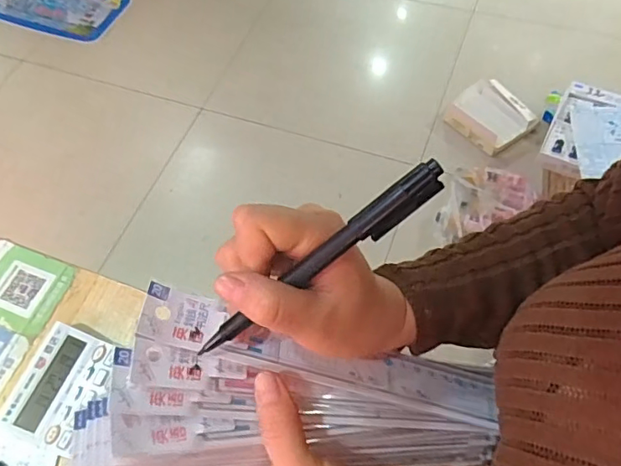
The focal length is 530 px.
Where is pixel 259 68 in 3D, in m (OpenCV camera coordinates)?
(-0.202, -0.651, 2.073)

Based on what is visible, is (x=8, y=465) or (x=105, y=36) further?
(x=105, y=36)

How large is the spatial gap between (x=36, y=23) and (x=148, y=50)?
0.559 metres

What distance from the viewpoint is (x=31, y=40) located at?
6.991ft

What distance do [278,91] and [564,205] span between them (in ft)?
6.007

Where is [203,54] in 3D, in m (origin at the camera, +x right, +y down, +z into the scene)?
(-0.422, -0.703, 2.058)

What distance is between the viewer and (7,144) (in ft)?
6.167

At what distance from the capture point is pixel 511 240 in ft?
1.088

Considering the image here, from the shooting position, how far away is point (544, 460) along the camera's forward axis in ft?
0.723

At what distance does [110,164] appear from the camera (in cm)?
182.8

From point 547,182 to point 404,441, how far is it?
1.477 m

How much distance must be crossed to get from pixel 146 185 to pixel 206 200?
0.707ft

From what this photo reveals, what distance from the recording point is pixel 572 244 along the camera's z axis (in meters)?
0.326

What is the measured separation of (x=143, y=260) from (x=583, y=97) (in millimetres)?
1385

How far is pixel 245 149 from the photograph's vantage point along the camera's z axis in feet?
5.929

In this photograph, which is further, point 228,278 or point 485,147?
point 485,147

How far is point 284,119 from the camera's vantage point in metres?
1.852

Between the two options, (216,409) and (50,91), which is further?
(50,91)

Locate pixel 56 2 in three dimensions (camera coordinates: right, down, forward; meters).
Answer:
(-1.107, -1.007, 2.275)

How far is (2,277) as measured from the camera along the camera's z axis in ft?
2.196

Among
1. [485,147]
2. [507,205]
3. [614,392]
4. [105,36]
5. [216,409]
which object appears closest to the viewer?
[614,392]

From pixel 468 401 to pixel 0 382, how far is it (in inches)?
21.13

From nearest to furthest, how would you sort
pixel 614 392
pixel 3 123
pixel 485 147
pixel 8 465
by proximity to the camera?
1. pixel 614 392
2. pixel 8 465
3. pixel 485 147
4. pixel 3 123
